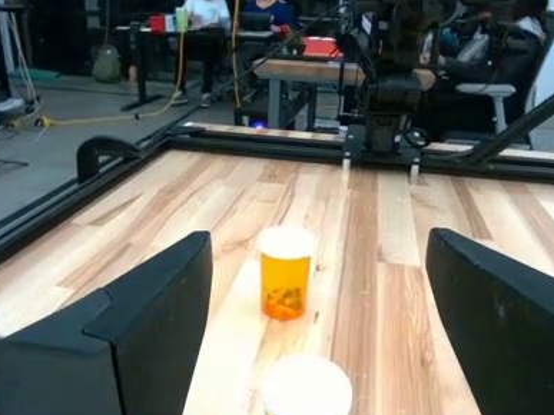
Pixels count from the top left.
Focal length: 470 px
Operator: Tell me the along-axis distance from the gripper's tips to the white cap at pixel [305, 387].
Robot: about 8 cm
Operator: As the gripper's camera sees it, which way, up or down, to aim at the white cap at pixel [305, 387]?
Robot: down
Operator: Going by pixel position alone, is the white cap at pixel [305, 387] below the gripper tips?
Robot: yes
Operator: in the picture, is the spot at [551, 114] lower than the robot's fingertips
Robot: no
